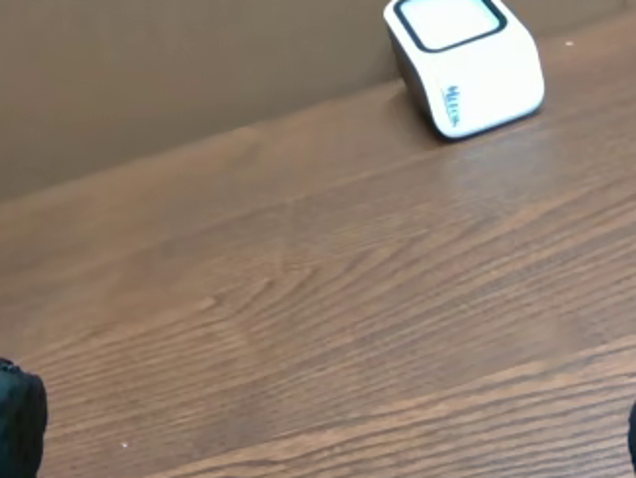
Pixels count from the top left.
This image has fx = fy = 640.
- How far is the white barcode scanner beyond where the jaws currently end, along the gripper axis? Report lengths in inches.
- 15.7 inches
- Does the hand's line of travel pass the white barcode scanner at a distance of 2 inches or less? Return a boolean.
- false
